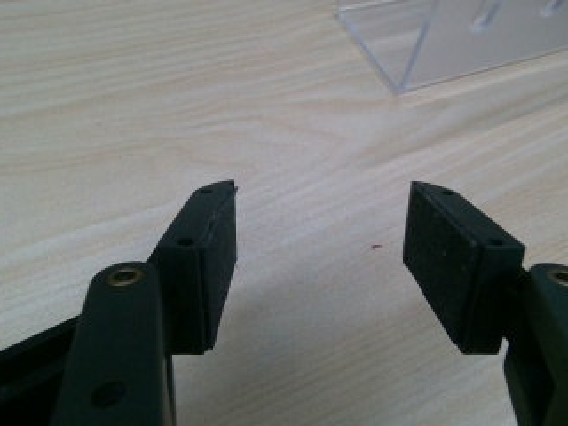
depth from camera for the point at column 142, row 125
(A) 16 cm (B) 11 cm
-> (A) 16 cm
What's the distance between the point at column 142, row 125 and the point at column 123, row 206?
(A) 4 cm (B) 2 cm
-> (A) 4 cm
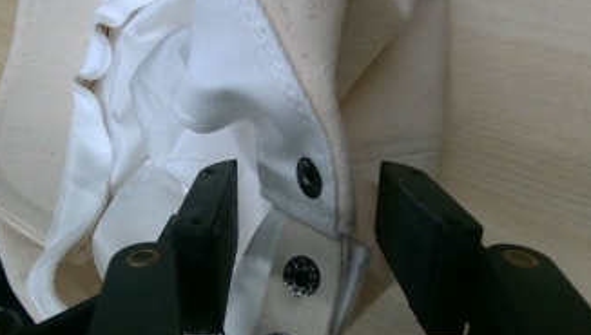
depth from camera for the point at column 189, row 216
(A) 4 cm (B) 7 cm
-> (B) 7 cm
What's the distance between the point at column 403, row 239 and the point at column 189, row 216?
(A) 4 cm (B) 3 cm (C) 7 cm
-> (A) 4 cm
